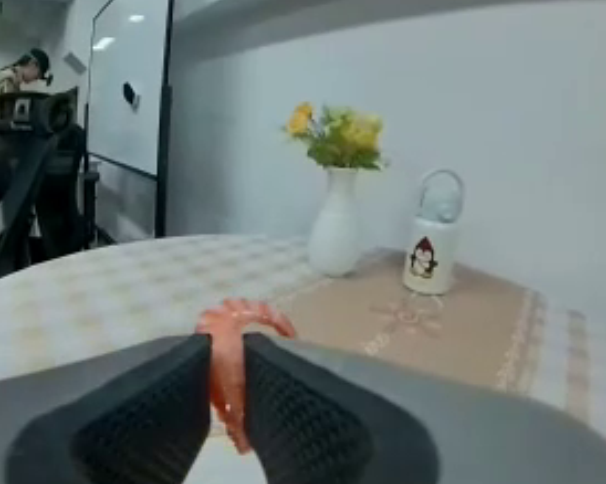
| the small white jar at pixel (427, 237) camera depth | 0.572 m |
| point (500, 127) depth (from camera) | 0.641 m |
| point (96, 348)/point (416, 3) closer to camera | point (96, 348) |
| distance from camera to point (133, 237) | 2.084 m |
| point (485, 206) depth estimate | 0.702 m |
